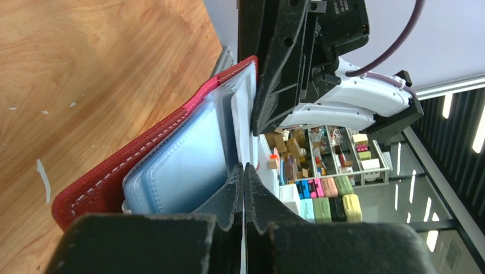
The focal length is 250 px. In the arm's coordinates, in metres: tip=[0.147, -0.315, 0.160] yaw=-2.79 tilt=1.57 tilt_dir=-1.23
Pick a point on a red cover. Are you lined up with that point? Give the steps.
Red cover: at (93, 195)
Going straight down, the gripper lands at: (65, 206)
Error right in the picture: about -0.068 m, ignoring height (the point only appears right of the landing spot because of the viewpoint)
Error up in the picture: about -0.043 m, ignoring height (the point only appears above the landing spot because of the viewpoint)
Picture right, in the arm's axes = (cos(yaw), sin(yaw)) = (cos(-2.79), sin(-2.79)) = (-0.939, -0.344)
Picture up, in the arm's axes = (-sin(yaw), cos(yaw)) = (0.344, -0.939)
Move = error right * picture right + error up * picture up = -0.068 * (-0.939, -0.344) + (-0.043) * (0.344, -0.939) = (0.049, 0.064) m
Target = tip + move = (0.147, -0.315) + (0.049, 0.064) = (0.196, -0.251) m
Distance to move = sqrt(0.049^2 + 0.064^2) = 0.081 m
Lined up (within 0.02 m)? 0.081 >= 0.02, so no
